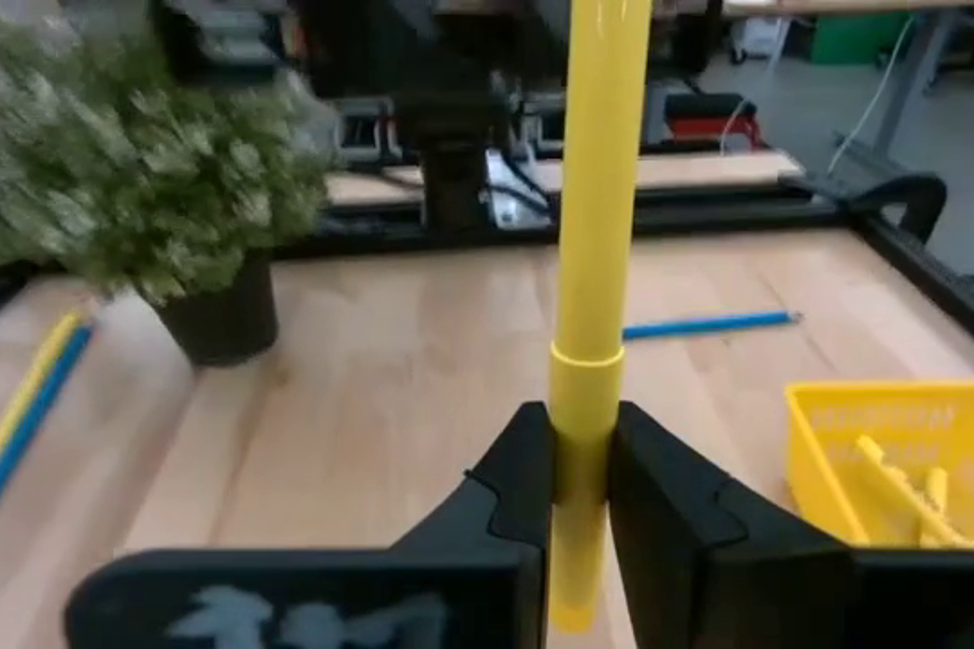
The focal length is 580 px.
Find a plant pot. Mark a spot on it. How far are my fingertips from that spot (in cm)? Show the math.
Where the fingertips would meet: pixel (577, 424), depth: about 10.9 cm
Plant pot: pixel (219, 323), depth: about 36.7 cm
Forward = object depth - fingertip depth = 36.7 - 10.9 = 25.8 cm
Right of the fingertips: about -20.3 cm
Down from the fingertips: about -2.0 cm
Total distance = sqrt(forward^2 + right^2 + down^2) = sqrt(25.8^2 + (-20.3)^2 + (-2.0)^2) = 32.9 cm
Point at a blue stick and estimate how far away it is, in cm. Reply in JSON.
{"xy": [2, 469], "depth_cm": 32.7}
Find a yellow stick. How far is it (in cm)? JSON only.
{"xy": [587, 399], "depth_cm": 9.3}
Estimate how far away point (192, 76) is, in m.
0.19
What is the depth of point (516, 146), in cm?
61.6
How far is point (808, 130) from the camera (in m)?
3.09
